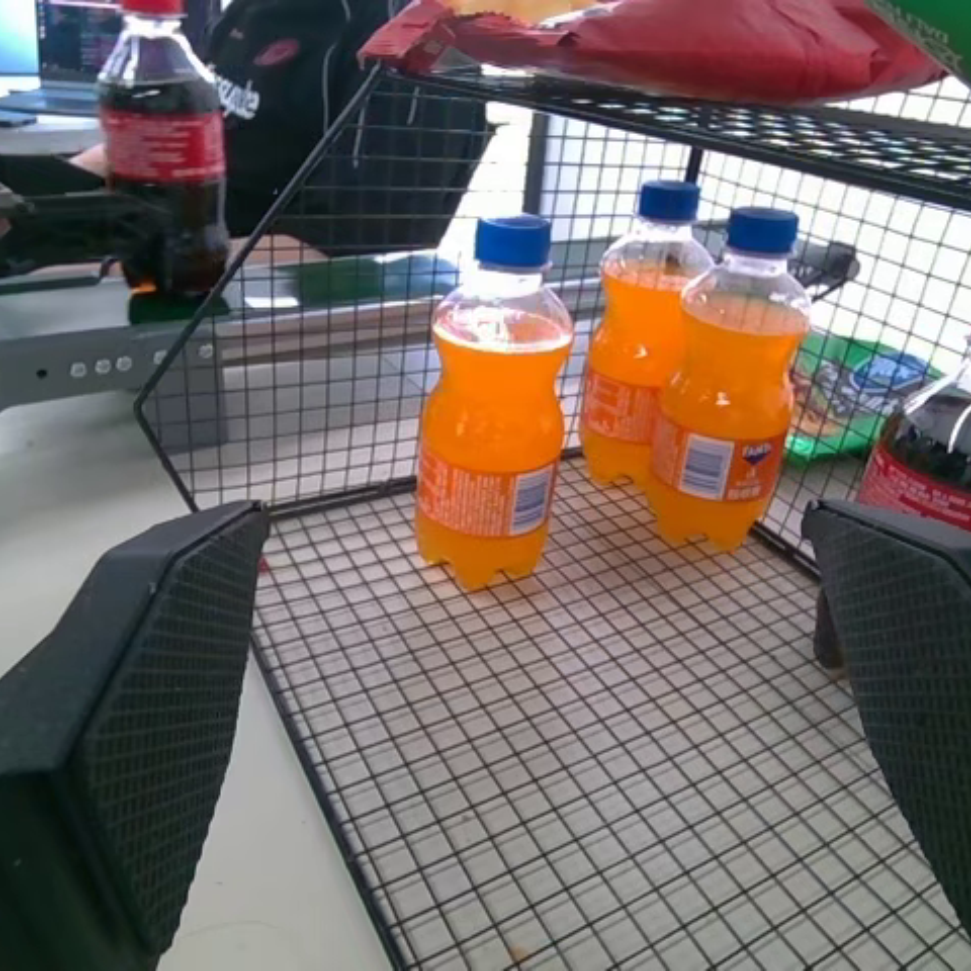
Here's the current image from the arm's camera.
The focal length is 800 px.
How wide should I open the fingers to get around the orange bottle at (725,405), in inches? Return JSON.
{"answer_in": 2.1}

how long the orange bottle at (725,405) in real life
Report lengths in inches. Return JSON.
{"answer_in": 5.8}

